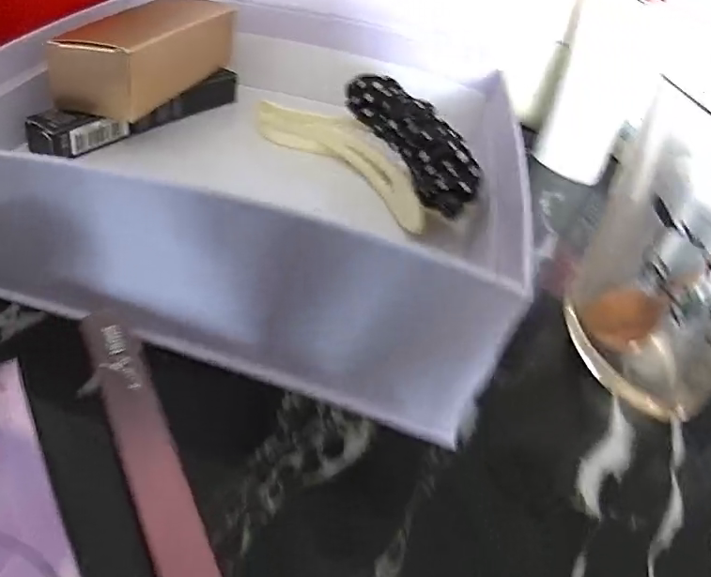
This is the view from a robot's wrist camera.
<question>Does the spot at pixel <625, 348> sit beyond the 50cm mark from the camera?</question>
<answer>no</answer>
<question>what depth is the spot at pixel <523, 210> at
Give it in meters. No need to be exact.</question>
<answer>0.17m</answer>
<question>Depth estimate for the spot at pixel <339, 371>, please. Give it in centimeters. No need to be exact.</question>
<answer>16cm</answer>
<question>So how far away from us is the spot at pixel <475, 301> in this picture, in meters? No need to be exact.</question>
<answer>0.14m</answer>
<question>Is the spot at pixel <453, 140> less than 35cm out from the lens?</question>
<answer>yes</answer>
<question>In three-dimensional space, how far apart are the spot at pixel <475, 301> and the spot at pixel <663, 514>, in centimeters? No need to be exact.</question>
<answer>11cm</answer>
